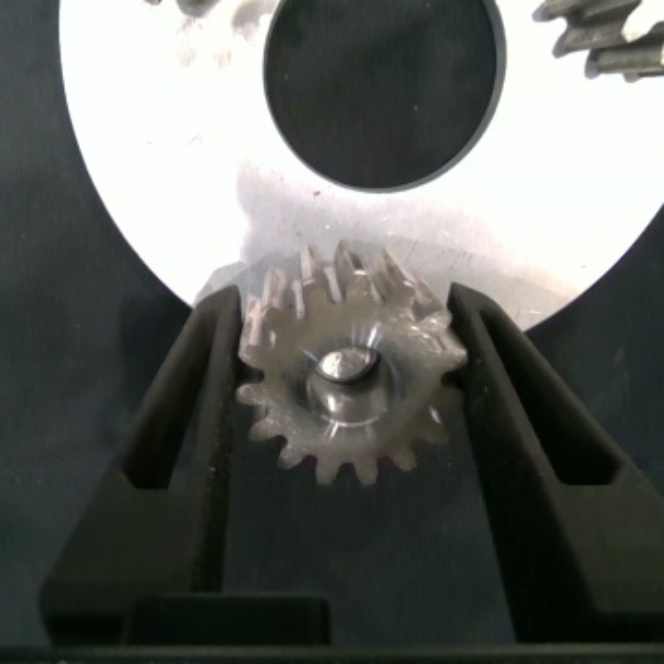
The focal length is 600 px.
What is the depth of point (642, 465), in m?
0.16
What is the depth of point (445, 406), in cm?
10.8
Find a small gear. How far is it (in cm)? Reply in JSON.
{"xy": [349, 342], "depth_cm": 10.3}
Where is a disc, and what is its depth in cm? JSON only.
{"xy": [519, 227], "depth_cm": 13.4}
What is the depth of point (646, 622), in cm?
6.2
